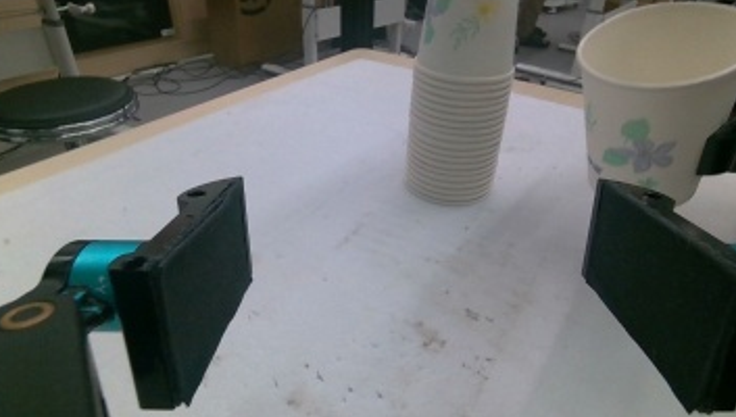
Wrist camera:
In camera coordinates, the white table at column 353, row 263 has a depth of 11.5 inches.
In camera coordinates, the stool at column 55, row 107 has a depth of 40.2 inches.
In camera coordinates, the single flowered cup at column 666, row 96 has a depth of 7.1 inches.
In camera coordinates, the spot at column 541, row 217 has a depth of 13.4 inches.
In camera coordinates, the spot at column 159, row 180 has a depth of 14.6 inches.
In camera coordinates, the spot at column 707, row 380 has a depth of 2.7 inches.
